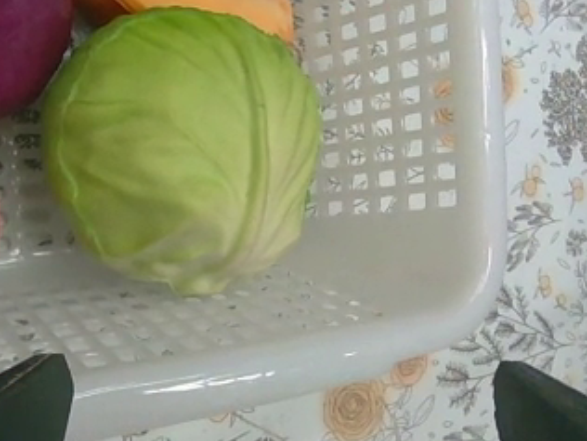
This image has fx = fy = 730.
> In this image, would the white basket near x=389, y=278 be right or left of the pale green cabbage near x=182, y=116?
right
> Is the 6 inches finger gap too small to fit the pale green cabbage?
no
> The direction from the white basket near x=389, y=278 to the pale green cabbage in the image: down or up?
up
